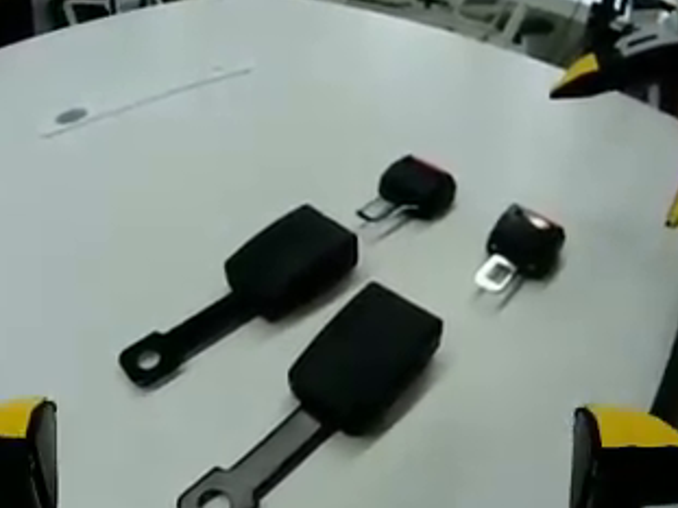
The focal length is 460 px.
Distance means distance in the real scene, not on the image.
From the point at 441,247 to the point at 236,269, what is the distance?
146 mm

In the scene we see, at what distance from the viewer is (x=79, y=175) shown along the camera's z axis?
368 mm

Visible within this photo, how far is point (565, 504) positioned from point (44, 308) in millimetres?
322

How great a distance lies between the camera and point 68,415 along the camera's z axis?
20.7 centimetres

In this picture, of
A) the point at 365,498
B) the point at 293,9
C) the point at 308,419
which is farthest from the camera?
the point at 293,9

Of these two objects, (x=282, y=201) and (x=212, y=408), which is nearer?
(x=212, y=408)

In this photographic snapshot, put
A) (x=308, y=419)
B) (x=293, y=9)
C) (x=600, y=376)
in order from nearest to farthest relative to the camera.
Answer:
1. (x=308, y=419)
2. (x=600, y=376)
3. (x=293, y=9)

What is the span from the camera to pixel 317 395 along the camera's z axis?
21.5 centimetres

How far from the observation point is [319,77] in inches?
21.81

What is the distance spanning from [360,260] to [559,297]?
14.1 centimetres

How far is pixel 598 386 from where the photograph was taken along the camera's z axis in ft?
0.783

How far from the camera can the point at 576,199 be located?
1.249 feet

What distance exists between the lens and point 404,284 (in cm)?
29.8

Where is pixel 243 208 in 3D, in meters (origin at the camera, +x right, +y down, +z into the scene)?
(-0.074, -0.034, 0.348)

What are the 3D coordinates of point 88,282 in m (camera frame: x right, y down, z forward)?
(-0.167, 0.024, 0.278)

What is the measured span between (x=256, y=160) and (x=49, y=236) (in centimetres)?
19.1

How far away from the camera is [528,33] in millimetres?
2050

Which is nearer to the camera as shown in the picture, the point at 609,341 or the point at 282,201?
the point at 609,341

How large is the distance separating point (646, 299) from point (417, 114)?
1.026 feet

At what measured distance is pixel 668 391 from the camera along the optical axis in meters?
0.231

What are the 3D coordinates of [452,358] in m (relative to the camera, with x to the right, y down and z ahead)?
(0.065, 0.061, 0.257)

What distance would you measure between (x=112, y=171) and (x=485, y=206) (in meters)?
0.326

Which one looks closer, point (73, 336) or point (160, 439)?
point (160, 439)
